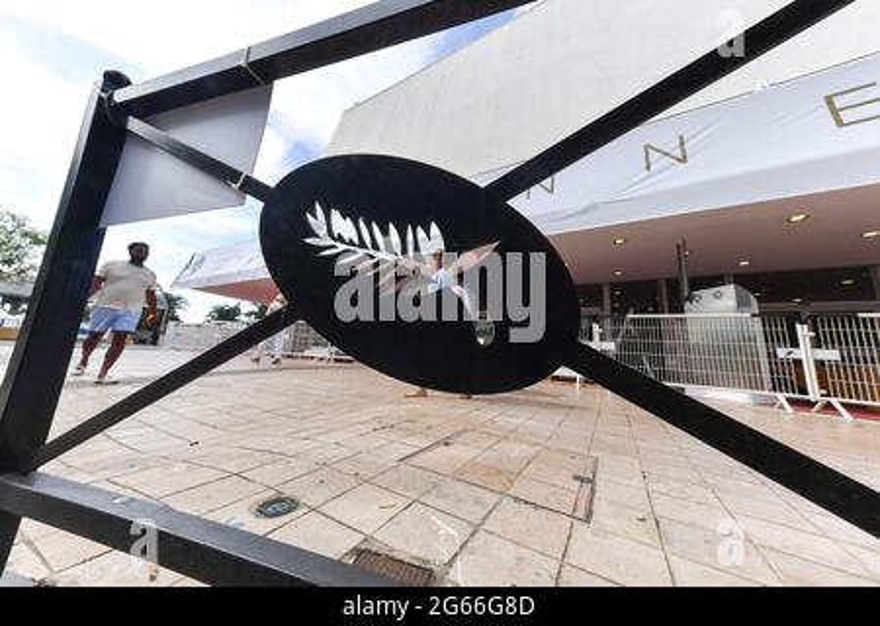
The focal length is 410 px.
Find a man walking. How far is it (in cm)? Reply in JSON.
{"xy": [120, 308], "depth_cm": 494.6}
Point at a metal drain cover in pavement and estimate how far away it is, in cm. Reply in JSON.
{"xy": [394, 568], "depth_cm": 161.6}
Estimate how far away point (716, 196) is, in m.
5.702
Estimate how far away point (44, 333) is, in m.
1.606
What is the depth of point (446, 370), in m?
1.399
